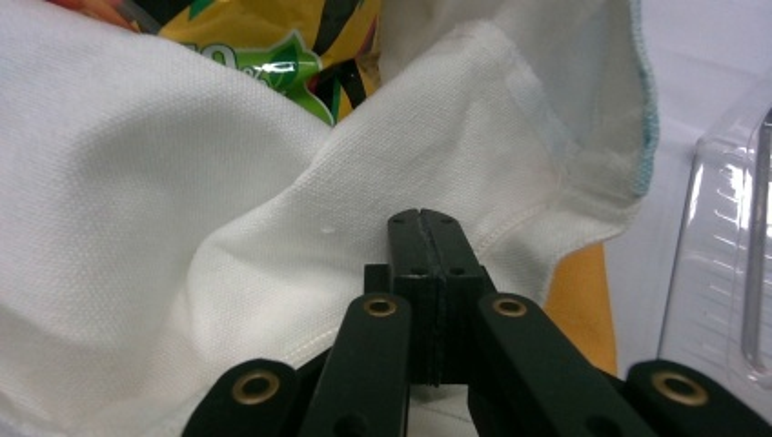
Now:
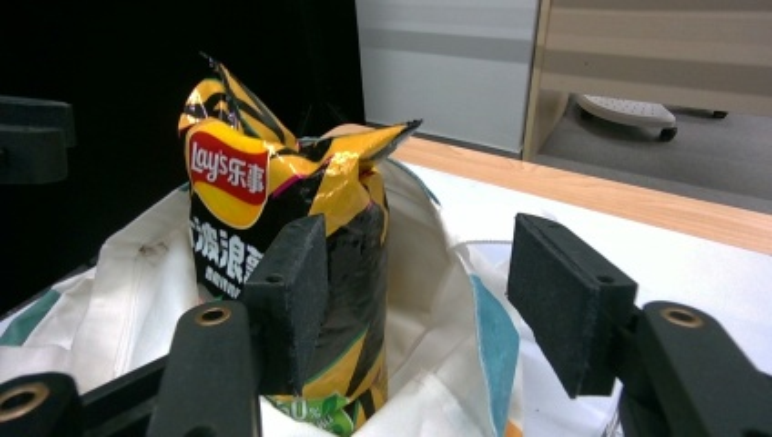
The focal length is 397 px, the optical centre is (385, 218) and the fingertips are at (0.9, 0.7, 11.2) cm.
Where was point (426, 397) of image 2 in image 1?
[480, 59]
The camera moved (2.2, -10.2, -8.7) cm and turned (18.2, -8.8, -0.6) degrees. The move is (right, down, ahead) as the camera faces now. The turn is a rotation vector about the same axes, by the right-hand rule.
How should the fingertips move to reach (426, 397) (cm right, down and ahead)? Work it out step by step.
Same point in image 1: (480, 59)
Lens distortion: small
Without the rotation = (480, 59) rotated by (-18.2, 8.8, 0.6) degrees = (539, 190)
Disparity in y = 190 - 397 = -207 px
Pixels from centre = 190 - 218 = -28 px
Depth = (focal length * move down - pixels from centre * move ahead) / disparity = (397 * (-10.2) - (-28) * (-8.7)) / (-207) = (-4049.4 - 243.6) / (-207) = -4293 / (-207) = 20.7 cm
Right of the camera = (x - centre x) * depth / focal length = (426 - 385) * 20.7 / 397 = 2.1 cm
Down from the camera = (y - centre y) * depth / focal length = (397 - 218) * 20.7 / 397 = 9.3 cm
Offset = (right, down, depth) - fingertips = (2.1, 9.3, 20.7) - (0.9, 0.7, 11.2) = (1.2, 8.6, 9.5) cm
Would the fingertips close on that exact spot? no
